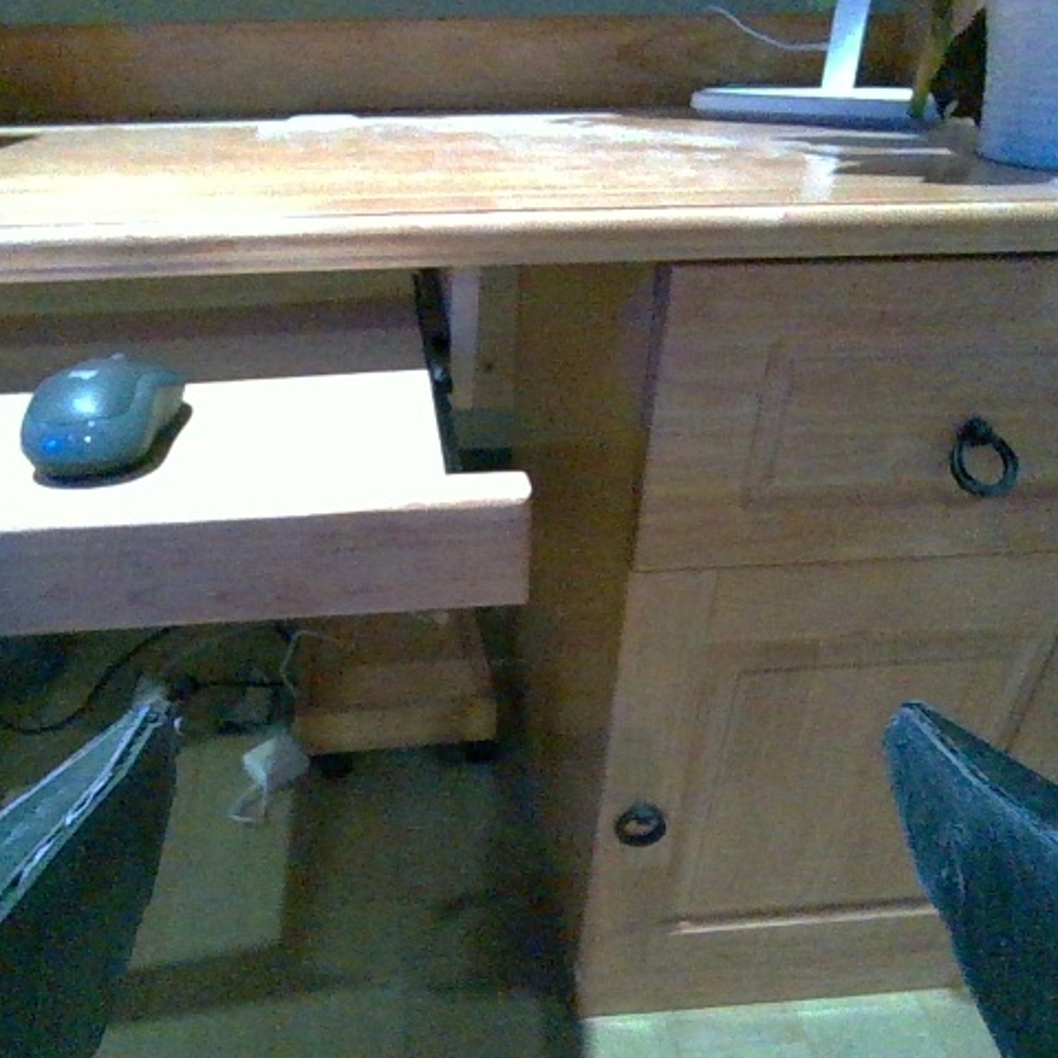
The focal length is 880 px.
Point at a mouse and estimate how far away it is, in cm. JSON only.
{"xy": [98, 415], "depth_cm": 35.2}
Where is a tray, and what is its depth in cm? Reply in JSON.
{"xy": [234, 519], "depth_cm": 31.0}
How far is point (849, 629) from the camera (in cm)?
61.8
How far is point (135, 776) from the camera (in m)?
0.09
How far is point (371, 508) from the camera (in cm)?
31.2
